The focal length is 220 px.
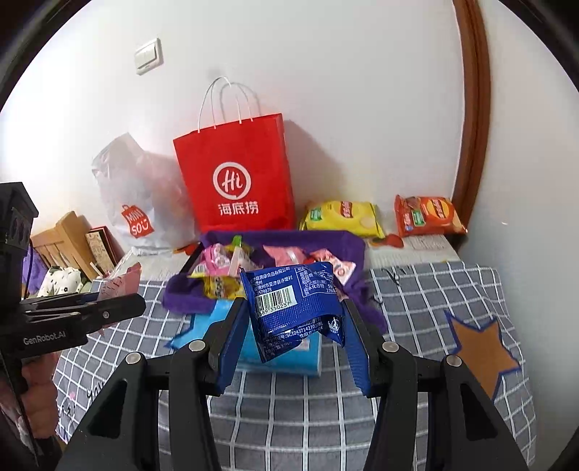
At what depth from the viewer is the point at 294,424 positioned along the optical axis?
0.678ft

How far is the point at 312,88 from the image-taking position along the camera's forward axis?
0.400 metres

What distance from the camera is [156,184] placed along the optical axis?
43.3 cm

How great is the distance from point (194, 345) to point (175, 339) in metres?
0.310

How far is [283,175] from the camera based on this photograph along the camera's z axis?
41.8cm

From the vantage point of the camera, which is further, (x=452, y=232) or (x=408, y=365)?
(x=452, y=232)

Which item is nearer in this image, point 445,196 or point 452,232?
point 452,232

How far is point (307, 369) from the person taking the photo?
0.776 feet

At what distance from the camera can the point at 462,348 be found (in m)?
0.240

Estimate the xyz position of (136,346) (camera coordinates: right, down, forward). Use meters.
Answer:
(-0.283, 0.179, 0.298)

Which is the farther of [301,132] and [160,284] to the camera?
[301,132]

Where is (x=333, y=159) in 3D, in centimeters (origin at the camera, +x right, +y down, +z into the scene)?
(9.6, -20.9, 50.5)

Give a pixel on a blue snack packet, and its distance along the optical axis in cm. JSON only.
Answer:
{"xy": [295, 304], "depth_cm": 10.9}

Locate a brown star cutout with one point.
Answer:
(481, 348)

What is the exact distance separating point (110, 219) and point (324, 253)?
0.578 metres

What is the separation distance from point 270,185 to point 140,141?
0.431 m

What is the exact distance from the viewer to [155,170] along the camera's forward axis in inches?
17.15

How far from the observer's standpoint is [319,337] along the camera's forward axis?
251 mm

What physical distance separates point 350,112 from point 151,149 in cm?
53.2
